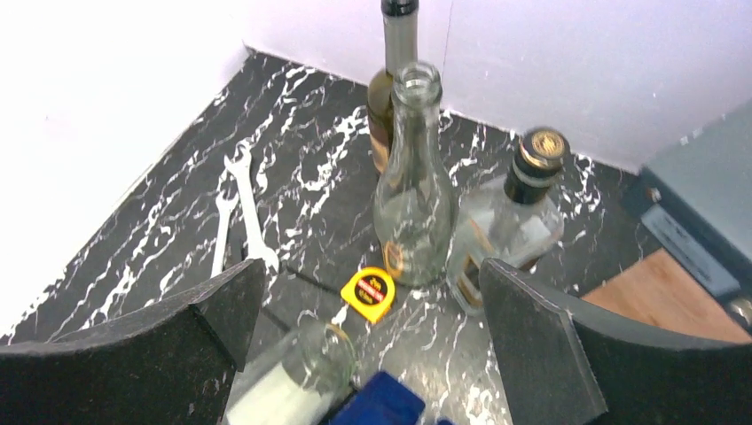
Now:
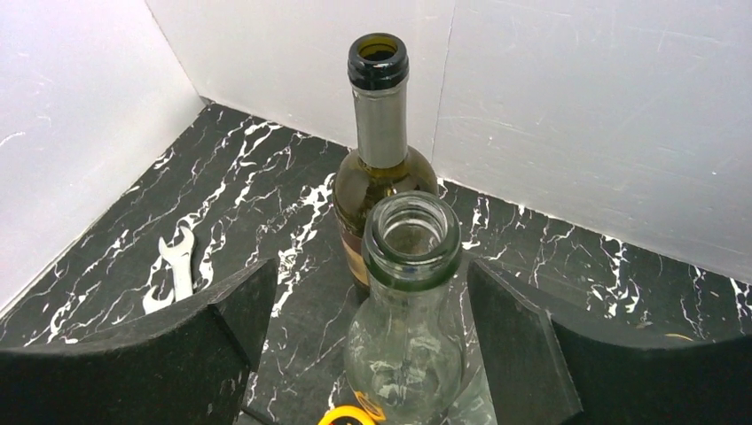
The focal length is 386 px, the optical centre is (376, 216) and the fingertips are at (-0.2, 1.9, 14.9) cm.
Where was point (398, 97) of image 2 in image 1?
[411, 23]
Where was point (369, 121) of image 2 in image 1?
[393, 41]
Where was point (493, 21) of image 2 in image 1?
out of view
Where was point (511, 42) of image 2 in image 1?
out of view
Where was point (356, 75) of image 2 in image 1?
[386, 7]
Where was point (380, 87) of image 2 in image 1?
[401, 14]
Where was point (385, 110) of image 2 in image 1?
[403, 32]
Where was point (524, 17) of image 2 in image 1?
out of view
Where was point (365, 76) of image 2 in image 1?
[391, 6]
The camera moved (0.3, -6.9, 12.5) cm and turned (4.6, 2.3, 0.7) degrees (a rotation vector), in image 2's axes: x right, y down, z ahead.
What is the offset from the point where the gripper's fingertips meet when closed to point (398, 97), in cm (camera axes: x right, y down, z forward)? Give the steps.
Match in image 1: (411, 23)
Lens distortion: small
Without the rotation = (411, 23) rotated by (-4.6, -2.3, -0.7) degrees = (392, 60)
Disparity in y = 60 - 97 = -37 px
Pixels from centre = 60 - 216 = -156 px
Depth = (focal length · move down - pixels from centre · move ahead) / disparity = (386 · (-6.9) - (-156) · 12.5) / (-37) = (-2663.4 - (-1950)) / (-37) = -713.4 / (-37) = 19.3 cm
Right of the camera = (x - centre x) · depth / focal length = (398 - 376) · 19.3 / 386 = 1.1 cm
Down from the camera = (y - centre y) · depth / focal length = (97 - 216) · 19.3 / 386 = -6.0 cm
Offset = (right, down, depth) - fingertips = (1.1, -6.0, 19.3) - (-0.2, 1.9, 14.9) = (1.3, -7.9, 4.4) cm
Is that point where the fingertips would close? no
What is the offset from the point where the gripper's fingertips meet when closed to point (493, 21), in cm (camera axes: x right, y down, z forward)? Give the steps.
Match in image 1: out of view, so can't triangulate
Depth by eye ≈ 31.6 cm
Right of the camera ≈ 9.7 cm
Down from the camera ≈ -16.1 cm
Offset = (right, down, depth) - fingertips = (9.7, -16.1, 31.6) - (-0.2, 1.9, 14.9) = (9.9, -18.0, 16.7) cm
Is that point where the fingertips would close? no
